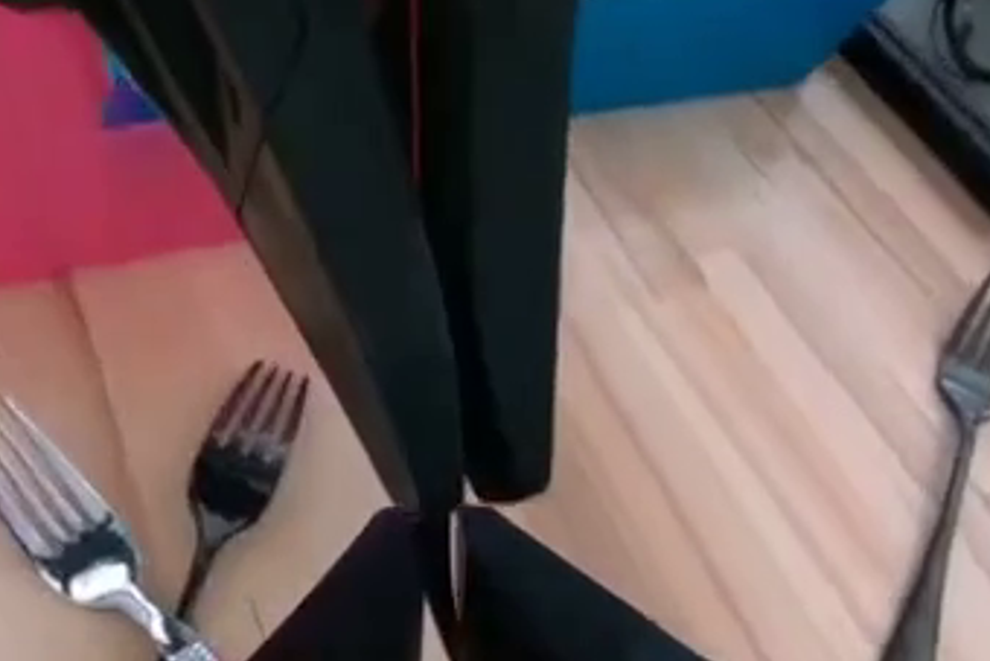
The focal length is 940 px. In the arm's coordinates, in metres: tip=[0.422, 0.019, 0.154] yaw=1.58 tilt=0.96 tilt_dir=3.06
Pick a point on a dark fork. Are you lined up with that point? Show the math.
Dark fork: at (243, 449)
Going straight down, the gripper lands at: (447, 541)
Offset right in the image ≈ -0.026 m
Offset up in the image ≈ 0.096 m
Image right, in the arm's axes = (cos(yaw), sin(yaw)) = (cos(1.58), sin(1.58)) = (-0.009, 1.000)
Image up, in the arm's axes = (-sin(yaw), cos(yaw)) = (-1.000, -0.009)
Move = offset right × image right + offset up × image up = -0.026 × (-0.009, 1.000) + 0.096 × (-1.000, -0.009) = (-0.096, -0.027) m
New position = tip + move = (0.422, 0.019) + (-0.096, -0.027) = (0.326, -0.008) m
Distance to move = √((-0.096)² + (-0.027)²) = 0.100 m
Lined up (within 0.02 m)? 0.100 ≥ 0.02, so no
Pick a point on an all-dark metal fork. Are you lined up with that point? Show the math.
All-dark metal fork: at (982, 350)
Going straight down, the gripper lands at: (447, 541)
Offset right in the image ≈ 0.258 m
Offset up in the image ≈ 0.169 m
Image right, in the arm's axes = (cos(yaw), sin(yaw)) = (cos(1.58), sin(1.58)) = (-0.009, 1.000)
Image up, in the arm's axes = (-sin(yaw), cos(yaw)) = (-1.000, -0.009)
Move = offset right × image right + offset up × image up = 0.258 × (-0.009, 1.000) + 0.169 × (-1.000, -0.009) = (-0.171, 0.256) m
New position = tip + move = (0.422, 0.019) + (-0.171, 0.256) = (0.251, 0.275) m
Distance to move = √((-0.171)² + 0.256²) = 0.308 m
Lined up (within 0.02 m)? 0.308 ≥ 0.02, so no
